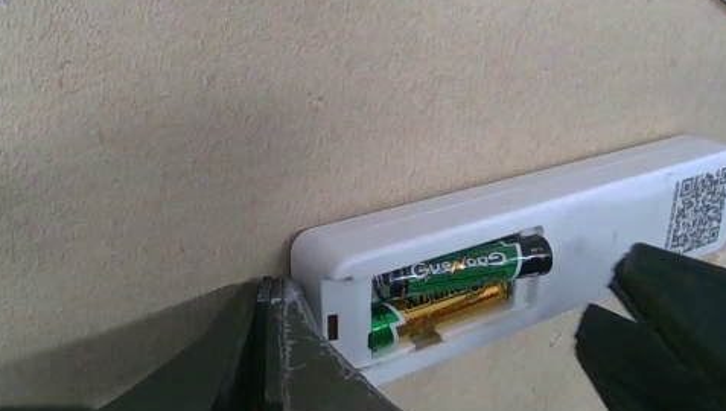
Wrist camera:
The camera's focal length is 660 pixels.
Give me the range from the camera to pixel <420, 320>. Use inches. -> 6.2 inches
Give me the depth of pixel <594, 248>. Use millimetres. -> 183 millimetres
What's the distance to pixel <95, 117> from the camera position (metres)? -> 0.118 metres
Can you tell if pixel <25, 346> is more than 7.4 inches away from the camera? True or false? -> false
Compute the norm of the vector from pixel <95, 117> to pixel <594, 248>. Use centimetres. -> 13.3 centimetres
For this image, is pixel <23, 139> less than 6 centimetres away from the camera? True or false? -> false
